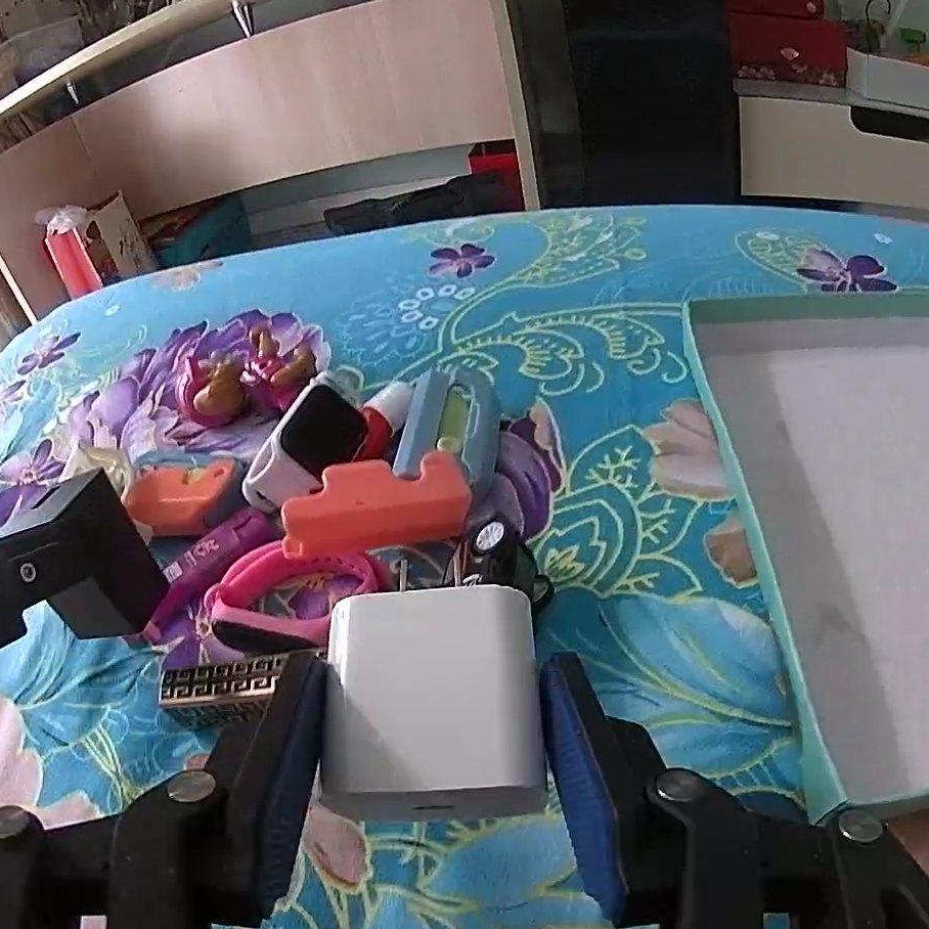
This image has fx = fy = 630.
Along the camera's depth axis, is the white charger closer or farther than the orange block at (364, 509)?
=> Closer
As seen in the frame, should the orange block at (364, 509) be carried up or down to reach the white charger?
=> Down
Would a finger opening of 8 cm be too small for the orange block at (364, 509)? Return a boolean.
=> False
